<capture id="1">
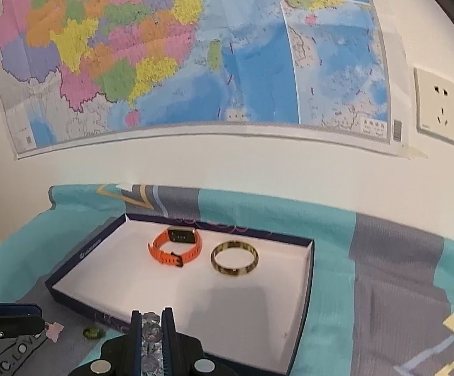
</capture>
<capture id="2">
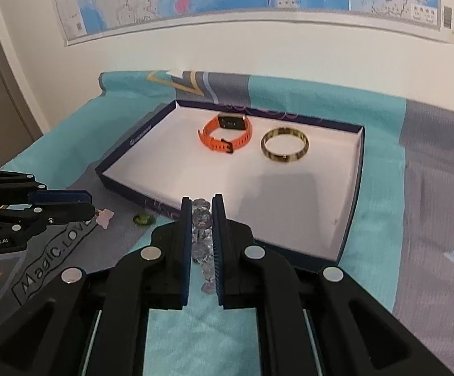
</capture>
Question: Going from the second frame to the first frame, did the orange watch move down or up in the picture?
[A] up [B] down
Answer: B

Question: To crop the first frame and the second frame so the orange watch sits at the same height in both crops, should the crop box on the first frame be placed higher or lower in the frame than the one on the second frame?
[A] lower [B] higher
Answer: A

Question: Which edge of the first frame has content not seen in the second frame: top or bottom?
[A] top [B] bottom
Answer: A

